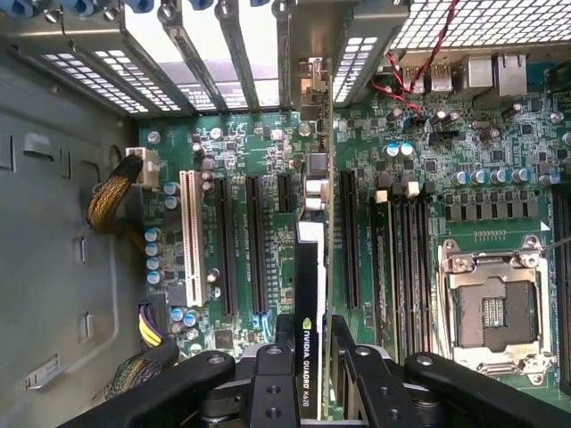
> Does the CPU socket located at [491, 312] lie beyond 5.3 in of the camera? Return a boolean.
true
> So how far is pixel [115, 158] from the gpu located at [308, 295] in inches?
approximately 5.9 in
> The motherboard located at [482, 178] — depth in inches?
approximately 8.8 in
